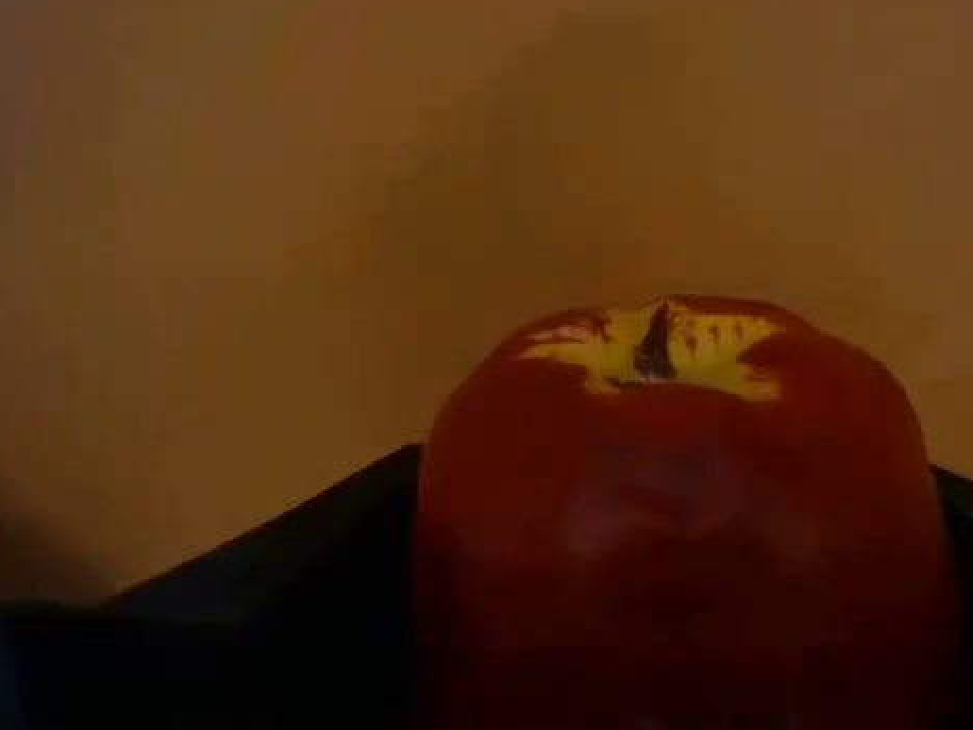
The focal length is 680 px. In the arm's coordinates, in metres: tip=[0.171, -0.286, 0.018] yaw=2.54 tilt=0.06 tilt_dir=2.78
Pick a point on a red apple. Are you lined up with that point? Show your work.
Red apple: at (680, 523)
Spot straight below the gripper: (652, 477)
Offset right in the image ≈ -0.003 m
Offset up in the image ≈ 0.017 m (measured in the arm's xy plane; from this camera angle, the point appears below the landing spot)
Image right, in the arm's axes = (cos(yaw), sin(yaw)) = (cos(2.54), sin(2.54)) = (-0.824, 0.566)
Image up, in the arm's axes = (-sin(yaw), cos(yaw)) = (-0.566, -0.824)
Move = offset right × image right + offset up × image up = -0.003 × (-0.824, 0.566) + 0.017 × (-0.566, -0.824) = (-0.007, -0.016) m
Goal = tip + move = (0.171, -0.286) + (-0.007, -0.016) = (0.164, -0.302) m
Distance to move = √((-0.007)² + (-0.016)²) = 0.017 m
Lined up (within 0.02 m)? 0.017 < 0.02, so yes
